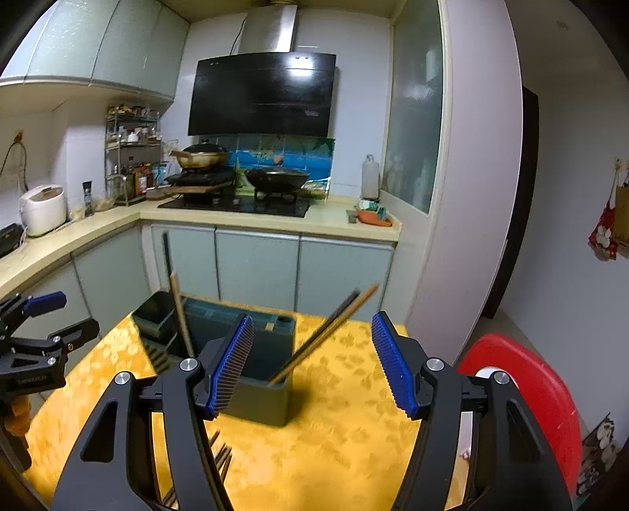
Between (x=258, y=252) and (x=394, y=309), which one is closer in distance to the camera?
(x=394, y=309)

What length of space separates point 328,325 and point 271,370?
107 millimetres

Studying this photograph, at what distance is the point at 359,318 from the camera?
108.9 centimetres

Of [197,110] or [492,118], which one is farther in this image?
[197,110]

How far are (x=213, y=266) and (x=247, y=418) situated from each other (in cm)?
84.2

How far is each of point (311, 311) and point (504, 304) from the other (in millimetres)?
1820

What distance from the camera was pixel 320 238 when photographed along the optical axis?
95.2cm

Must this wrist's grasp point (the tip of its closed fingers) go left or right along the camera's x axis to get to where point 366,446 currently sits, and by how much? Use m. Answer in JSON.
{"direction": "right", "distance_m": 0.077}

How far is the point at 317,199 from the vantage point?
1426mm

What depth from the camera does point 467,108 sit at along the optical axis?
19.19 inches

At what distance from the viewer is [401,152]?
38.77 inches

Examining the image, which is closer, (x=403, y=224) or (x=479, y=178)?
(x=479, y=178)

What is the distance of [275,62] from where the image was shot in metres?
1.014

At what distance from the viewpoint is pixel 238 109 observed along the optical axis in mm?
1133

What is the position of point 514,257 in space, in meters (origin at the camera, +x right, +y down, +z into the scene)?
(1.640, -0.004, 1.461)

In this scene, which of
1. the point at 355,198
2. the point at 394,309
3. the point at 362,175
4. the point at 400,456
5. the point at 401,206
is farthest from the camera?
the point at 355,198

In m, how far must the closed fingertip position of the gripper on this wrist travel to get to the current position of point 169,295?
0.272

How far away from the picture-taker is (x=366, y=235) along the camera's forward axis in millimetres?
931

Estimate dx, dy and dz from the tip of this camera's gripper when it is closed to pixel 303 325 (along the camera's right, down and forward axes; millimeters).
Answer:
(-20, 112, 392)

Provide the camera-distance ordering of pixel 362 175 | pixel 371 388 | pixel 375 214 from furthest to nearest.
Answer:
pixel 362 175, pixel 375 214, pixel 371 388

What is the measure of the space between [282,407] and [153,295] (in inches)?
9.21

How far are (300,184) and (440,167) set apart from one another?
0.704 meters

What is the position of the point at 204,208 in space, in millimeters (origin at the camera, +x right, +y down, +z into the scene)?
(-484, -224, 1002)

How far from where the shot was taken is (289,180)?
106.2 centimetres

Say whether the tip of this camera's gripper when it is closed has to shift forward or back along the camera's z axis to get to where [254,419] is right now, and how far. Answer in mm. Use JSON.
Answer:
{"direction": "forward", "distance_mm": 155}

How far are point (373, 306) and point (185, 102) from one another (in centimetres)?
170.3

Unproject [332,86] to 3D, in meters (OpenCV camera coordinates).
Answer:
(0.109, -0.927, 1.065)
